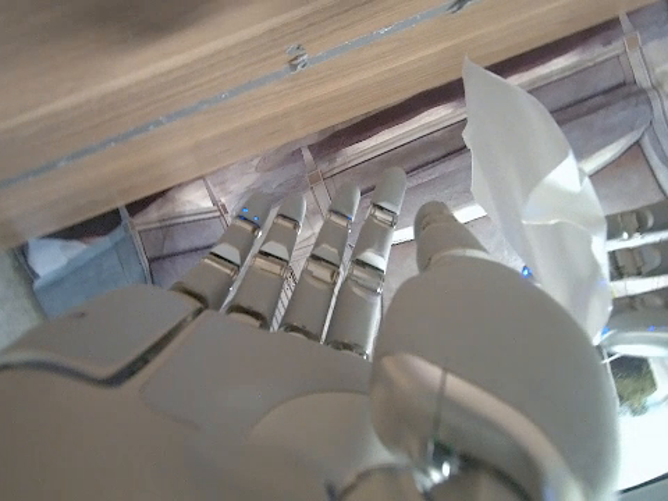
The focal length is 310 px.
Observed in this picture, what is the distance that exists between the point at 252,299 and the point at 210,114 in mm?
293

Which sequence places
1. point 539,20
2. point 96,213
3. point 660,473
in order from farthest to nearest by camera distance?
point 660,473 > point 96,213 > point 539,20

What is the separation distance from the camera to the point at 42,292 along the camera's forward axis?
0.600 meters

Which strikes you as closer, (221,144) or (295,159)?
(221,144)

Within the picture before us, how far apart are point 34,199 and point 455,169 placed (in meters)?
0.612

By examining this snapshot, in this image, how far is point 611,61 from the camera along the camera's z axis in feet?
1.829

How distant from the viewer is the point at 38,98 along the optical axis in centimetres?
21.3

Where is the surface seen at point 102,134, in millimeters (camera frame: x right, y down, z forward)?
(-215, -99, 290)

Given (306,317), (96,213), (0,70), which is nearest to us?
(306,317)

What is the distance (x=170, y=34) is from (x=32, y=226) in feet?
1.553

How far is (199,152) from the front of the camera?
44.0cm

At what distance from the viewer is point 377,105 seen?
0.546 metres

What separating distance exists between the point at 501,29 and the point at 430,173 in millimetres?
205

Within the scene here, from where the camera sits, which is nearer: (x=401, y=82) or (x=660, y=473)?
(x=401, y=82)

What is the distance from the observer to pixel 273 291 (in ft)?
0.378

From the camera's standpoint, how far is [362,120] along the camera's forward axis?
1.866 feet

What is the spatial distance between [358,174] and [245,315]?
0.487m

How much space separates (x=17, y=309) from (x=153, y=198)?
327mm

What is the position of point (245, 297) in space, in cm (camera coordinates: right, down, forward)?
(-3.1, 1.5, 10.8)

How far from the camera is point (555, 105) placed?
0.556m

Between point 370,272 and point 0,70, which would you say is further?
point 0,70

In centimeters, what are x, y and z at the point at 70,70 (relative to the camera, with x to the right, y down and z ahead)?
(-16.6, -10.5, 19.8)

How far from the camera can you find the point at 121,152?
0.345 metres
